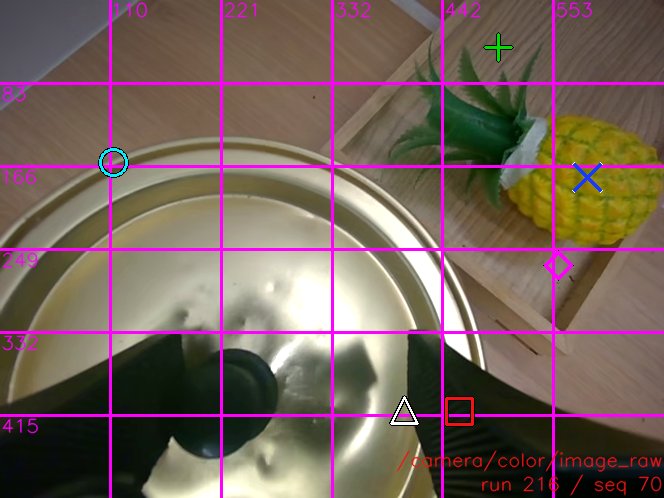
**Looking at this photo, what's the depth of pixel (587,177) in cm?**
Looks like 17.6 centimeters.

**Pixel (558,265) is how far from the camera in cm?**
About 22.4 centimeters from the camera.

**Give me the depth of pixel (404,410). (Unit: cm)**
The depth is 13.5 centimeters.

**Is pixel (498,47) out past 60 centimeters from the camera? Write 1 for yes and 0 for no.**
0

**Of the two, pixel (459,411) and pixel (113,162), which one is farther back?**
Pixel (113,162).

